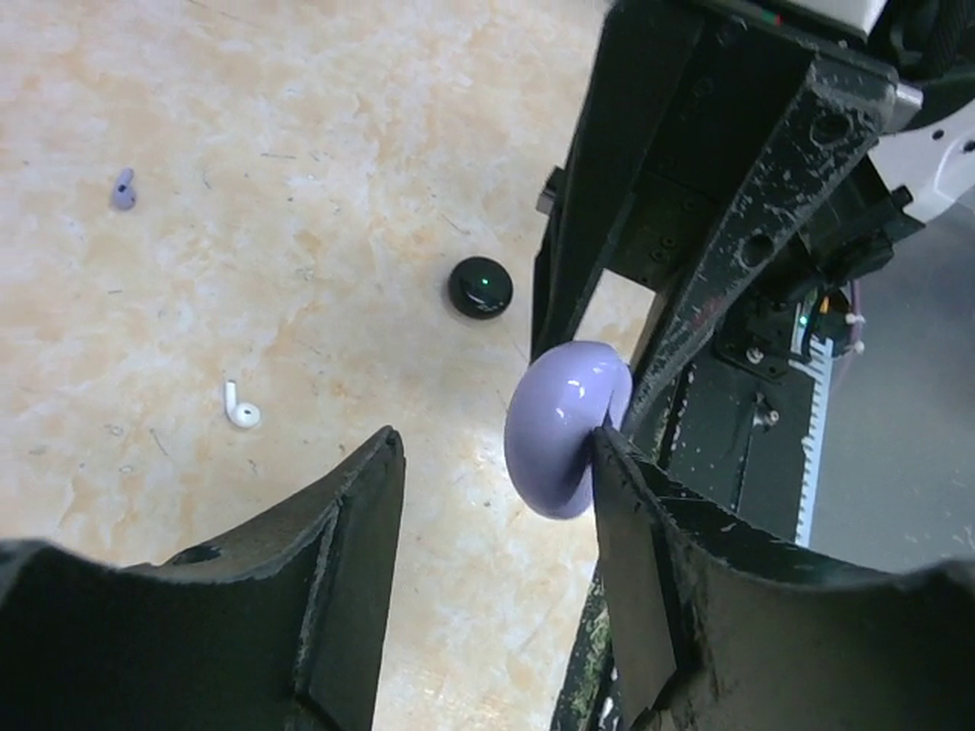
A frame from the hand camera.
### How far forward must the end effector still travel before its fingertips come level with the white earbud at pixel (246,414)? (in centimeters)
13

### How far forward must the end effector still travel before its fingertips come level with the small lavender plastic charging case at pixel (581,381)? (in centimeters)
1

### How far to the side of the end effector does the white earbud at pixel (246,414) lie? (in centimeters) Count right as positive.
-16

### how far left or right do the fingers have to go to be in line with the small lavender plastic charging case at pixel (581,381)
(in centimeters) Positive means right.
2

